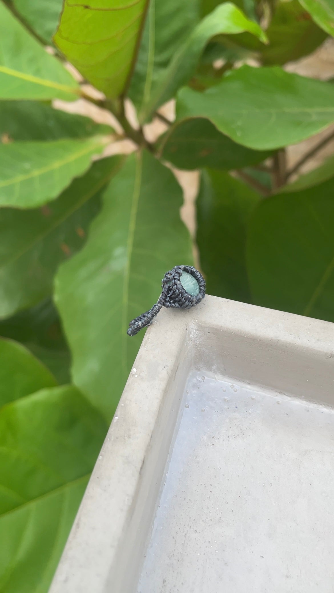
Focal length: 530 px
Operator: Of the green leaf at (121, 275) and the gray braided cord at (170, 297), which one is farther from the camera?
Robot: green leaf
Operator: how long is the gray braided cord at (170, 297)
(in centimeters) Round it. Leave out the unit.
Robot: 3
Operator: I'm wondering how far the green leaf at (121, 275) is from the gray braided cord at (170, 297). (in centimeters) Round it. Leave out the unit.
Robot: 11
